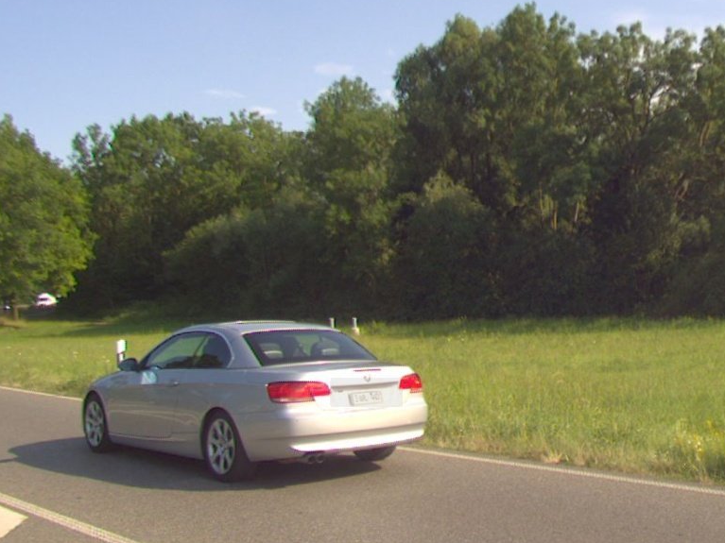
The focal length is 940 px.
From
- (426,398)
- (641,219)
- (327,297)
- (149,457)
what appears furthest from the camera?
(327,297)

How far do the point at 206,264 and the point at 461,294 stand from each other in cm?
3121

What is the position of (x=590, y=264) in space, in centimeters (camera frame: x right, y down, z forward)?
(1223, -41, 4950)

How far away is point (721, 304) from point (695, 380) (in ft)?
87.8

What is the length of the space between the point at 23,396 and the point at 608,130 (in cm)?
3882

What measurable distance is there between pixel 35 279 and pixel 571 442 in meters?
71.7

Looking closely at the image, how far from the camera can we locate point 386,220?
59.3 metres

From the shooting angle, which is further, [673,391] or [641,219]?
[641,219]

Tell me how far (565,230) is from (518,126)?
8.03 meters

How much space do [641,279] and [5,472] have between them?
1630 inches

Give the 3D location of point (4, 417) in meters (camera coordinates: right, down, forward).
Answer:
(-5.17, 2.13, 15.34)

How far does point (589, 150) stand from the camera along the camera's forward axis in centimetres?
4725

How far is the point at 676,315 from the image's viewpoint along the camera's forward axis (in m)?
45.0

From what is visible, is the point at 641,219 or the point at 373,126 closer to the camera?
the point at 641,219

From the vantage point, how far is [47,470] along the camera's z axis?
986 centimetres

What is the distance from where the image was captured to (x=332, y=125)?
61.6 m

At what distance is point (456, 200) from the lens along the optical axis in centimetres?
5723

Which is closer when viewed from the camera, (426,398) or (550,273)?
(426,398)

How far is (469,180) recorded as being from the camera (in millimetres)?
69249

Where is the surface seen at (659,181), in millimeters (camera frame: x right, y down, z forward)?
(15952, -4781, 49113)

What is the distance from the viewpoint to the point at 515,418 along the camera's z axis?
731 cm

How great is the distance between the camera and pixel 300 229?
2993 inches

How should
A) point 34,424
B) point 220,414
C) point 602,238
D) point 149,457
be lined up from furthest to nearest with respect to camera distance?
1. point 602,238
2. point 34,424
3. point 149,457
4. point 220,414
